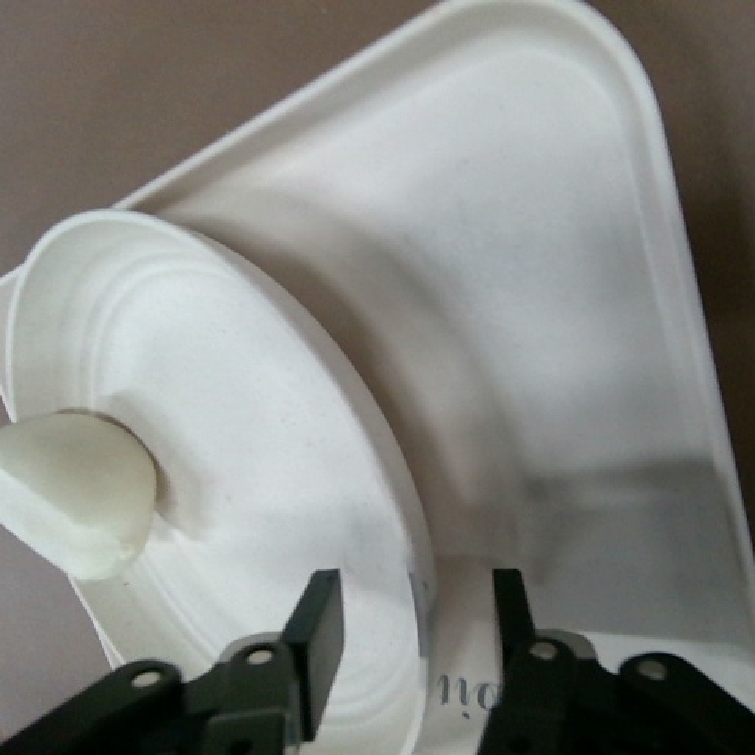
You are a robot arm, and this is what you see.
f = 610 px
Question: What's the left-right and up-down distance between where the gripper is pointing and the plate @ (145, 326) in centimetres?
Answer: left: 9.0; up: 7.3

Question: How far does the hand need to go straight ahead to be even with the plate @ (145, 326) in centimetres? Number only.
Answer: 4.4

